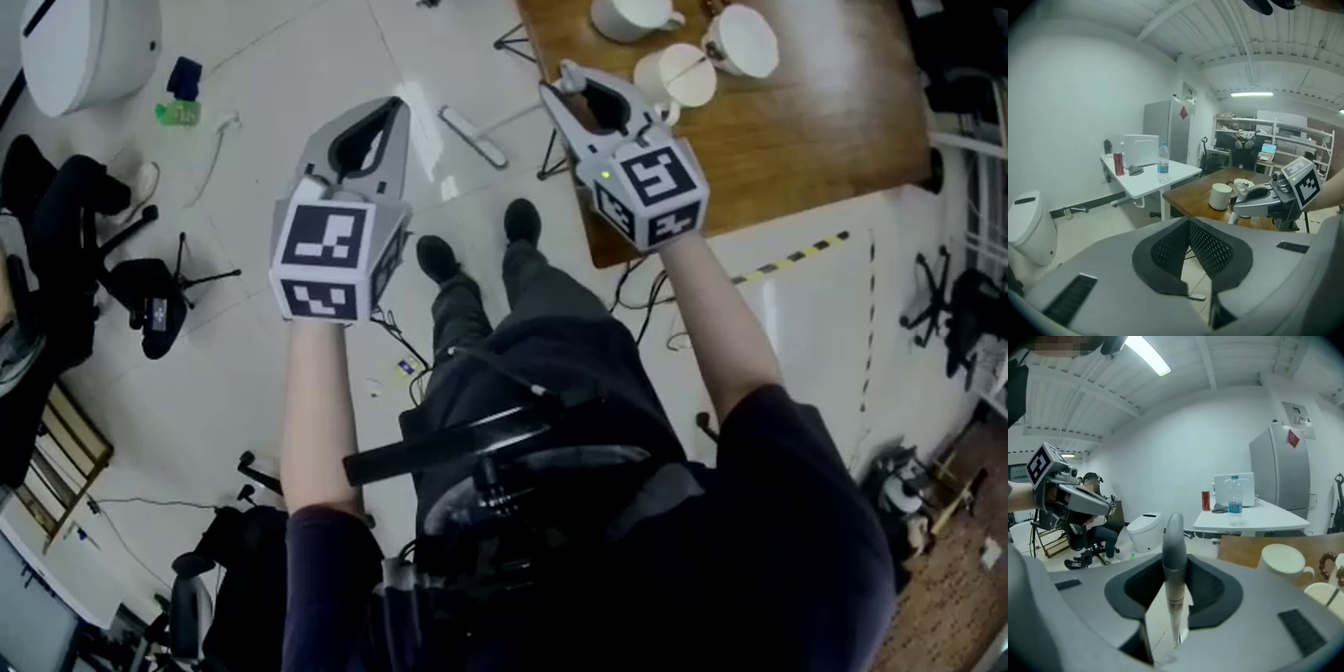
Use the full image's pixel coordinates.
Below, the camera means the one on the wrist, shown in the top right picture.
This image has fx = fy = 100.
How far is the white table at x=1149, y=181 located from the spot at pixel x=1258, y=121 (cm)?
~354.5 cm

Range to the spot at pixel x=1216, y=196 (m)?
~0.370 m

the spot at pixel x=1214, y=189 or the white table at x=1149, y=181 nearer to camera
The spot at pixel x=1214, y=189

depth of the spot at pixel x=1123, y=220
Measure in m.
~1.161 m

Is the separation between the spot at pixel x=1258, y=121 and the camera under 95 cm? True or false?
False

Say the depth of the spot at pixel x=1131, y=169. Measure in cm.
~64.3 cm

